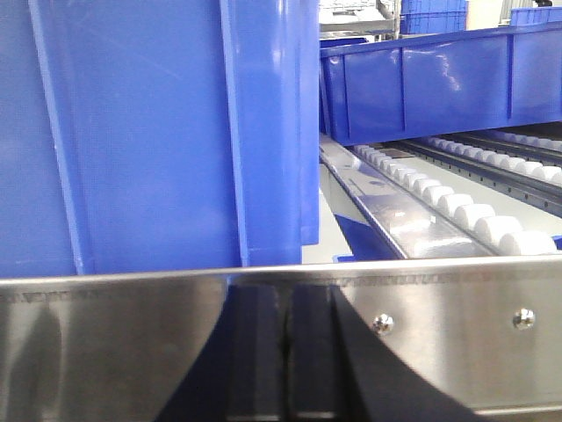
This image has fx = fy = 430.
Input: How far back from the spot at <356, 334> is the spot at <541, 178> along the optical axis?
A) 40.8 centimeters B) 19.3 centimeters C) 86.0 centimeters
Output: A
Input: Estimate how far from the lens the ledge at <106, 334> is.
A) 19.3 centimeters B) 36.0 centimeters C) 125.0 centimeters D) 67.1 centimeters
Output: A
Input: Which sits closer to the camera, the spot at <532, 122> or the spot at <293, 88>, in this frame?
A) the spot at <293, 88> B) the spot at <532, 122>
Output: A
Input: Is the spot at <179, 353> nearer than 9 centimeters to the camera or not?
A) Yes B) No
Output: B
